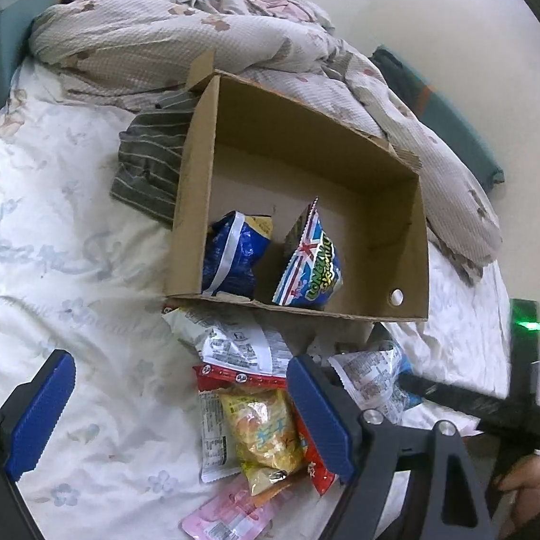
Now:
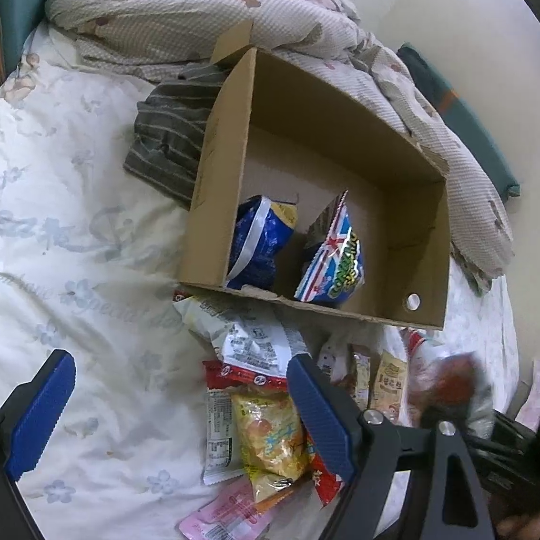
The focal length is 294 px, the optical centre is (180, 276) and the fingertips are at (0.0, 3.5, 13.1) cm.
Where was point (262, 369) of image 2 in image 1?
[242, 367]
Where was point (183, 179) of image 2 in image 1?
[165, 202]
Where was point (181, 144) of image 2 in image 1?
[161, 169]
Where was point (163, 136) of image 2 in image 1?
[144, 163]
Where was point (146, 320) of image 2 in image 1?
[138, 332]
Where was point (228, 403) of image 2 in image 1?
[218, 403]
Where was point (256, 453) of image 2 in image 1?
[248, 447]
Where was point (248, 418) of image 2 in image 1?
[237, 415]
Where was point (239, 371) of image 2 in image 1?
[220, 370]
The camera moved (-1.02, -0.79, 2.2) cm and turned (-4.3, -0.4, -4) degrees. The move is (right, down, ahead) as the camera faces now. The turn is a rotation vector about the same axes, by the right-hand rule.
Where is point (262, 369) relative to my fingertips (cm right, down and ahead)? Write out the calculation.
Same point in image 1: (242, 367)
Lens distortion: small
Corrected for the turn = (242, 367) rotated by (4.3, 0.4, 4) degrees = (237, 348)
Disparity in x = 237 − 262 = -25 px
Pixels from centre = 237 − 180 = 57 px
Depth = (focal length × move right − pixels from centre × move ahead) / disparity = (294 × (-1.02) − 57 × 2.2) / (-25) = (-299.88 − 125.4) / (-25) = -425.28 / (-25) = 17.0 cm
Right of the camera ≈ 5.0 cm
Down from the camera ≈ 5.7 cm
From the fingertips = (right, down, depth) − fingertips = (5.0, 5.7, 17.0) − (0.0, 3.5, 13.1) = (5.0, 2.2, 3.9) cm
Would closing now pinch that exact spot? no
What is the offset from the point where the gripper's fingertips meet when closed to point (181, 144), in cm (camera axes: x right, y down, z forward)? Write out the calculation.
Same point in image 1: (161, 169)
Lens distortion: too large to triangulate
Depth by eye ≈ 25.8 cm
Right of the camera ≈ 0.1 cm
Down from the camera ≈ -12.5 cm
From the fingertips = (right, down, depth) − fingertips = (0.1, -12.5, 25.8) − (0.0, 3.5, 13.1) = (0.1, -16.0, 12.7) cm
Would closing now pinch that exact spot? no
